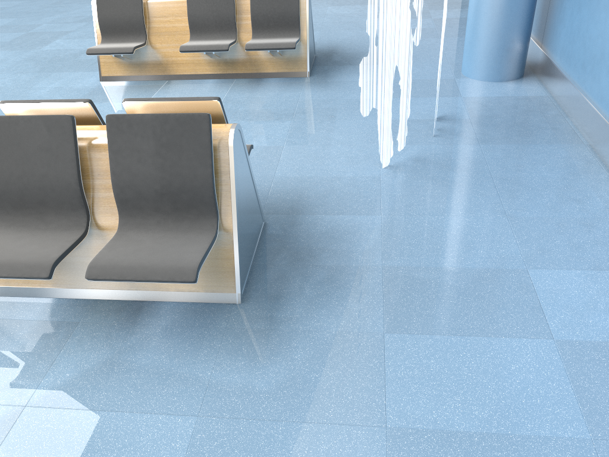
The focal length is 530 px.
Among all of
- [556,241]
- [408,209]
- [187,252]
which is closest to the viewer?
[187,252]

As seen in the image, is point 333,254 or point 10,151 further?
point 333,254

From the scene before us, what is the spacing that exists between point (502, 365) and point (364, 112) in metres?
1.78

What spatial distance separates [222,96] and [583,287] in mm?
3676

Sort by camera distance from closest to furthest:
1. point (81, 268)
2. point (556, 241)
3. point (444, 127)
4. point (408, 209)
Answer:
point (81, 268) < point (556, 241) < point (408, 209) < point (444, 127)

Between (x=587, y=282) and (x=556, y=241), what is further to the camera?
(x=556, y=241)

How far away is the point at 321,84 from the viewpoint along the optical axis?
206 inches

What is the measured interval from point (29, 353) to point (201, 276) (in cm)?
85

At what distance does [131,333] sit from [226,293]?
1.59ft

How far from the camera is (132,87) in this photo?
18.0ft

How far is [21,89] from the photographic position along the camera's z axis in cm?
563

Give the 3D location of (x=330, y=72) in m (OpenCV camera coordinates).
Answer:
(0.28, -1.63, 5.51)

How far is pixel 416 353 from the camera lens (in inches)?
90.3

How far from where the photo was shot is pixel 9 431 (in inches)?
82.1

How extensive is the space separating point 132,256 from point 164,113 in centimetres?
65

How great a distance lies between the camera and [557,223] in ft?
9.97

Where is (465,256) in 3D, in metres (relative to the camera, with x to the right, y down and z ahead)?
(0.87, 0.15, 2.84)

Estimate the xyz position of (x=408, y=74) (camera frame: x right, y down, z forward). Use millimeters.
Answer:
(688, -1023, 3496)

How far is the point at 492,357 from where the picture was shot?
2.25m

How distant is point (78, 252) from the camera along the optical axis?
2665mm

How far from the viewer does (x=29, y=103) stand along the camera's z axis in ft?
8.60

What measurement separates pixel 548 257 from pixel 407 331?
96 centimetres

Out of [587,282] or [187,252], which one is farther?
[587,282]
